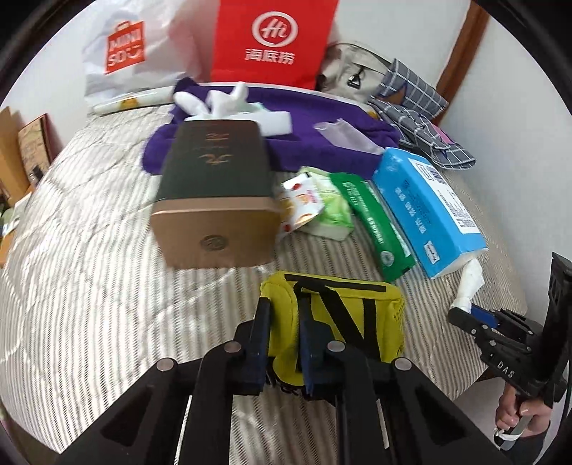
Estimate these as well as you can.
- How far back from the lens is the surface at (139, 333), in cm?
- 12.3cm
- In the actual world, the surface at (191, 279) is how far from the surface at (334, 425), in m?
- 0.151m
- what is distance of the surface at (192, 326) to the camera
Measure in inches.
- 5.4in
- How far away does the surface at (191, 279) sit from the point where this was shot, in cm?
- 15.4cm
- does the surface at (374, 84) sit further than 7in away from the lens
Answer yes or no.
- Yes
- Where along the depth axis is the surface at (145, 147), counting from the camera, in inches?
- 7.4in
